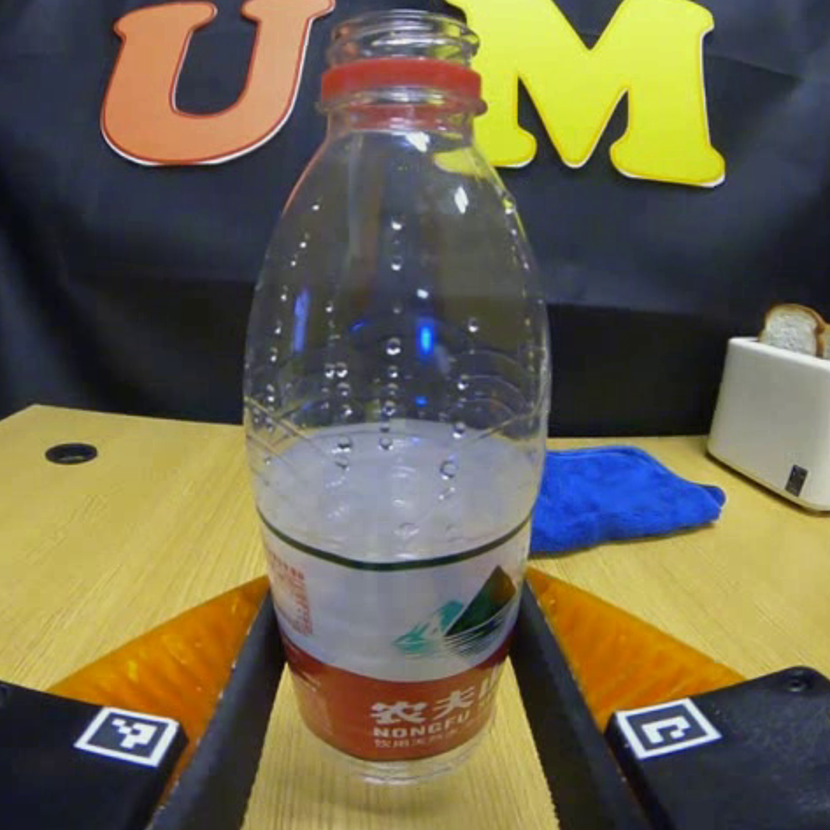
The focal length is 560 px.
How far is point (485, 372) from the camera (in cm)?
9.0
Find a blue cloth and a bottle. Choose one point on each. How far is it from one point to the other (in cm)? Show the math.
Blue cloth: pixel (611, 495), depth ≈ 39.4 cm
Bottle: pixel (393, 369), depth ≈ 8.7 cm
Gap in the image plane ≈ 20.1 cm
Depth gap = 39.4 - 8.7 = 30.7 cm
Straight-line distance = sqrt(gap in the image plane^2 + depth gap^2) = sqrt(20.1^2 + 30.7^2) = 36.7 cm
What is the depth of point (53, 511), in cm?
35.4
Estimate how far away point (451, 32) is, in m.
0.089
